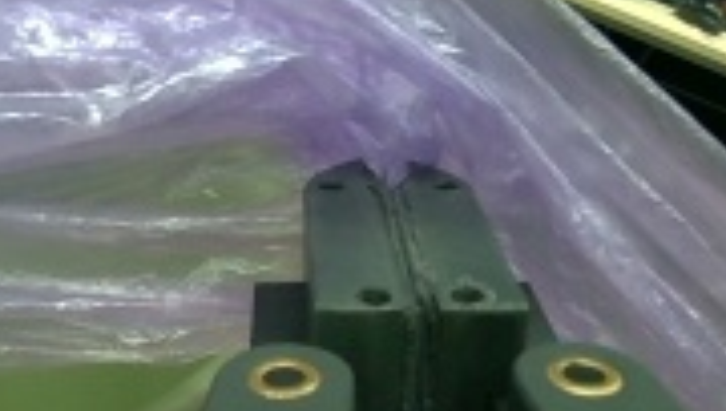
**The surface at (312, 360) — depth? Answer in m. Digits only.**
0.071

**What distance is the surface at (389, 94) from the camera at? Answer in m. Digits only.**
0.131

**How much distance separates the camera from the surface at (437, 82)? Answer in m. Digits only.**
0.132

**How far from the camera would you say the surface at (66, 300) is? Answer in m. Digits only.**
0.127

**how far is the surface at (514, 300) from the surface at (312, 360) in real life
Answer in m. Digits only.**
0.021

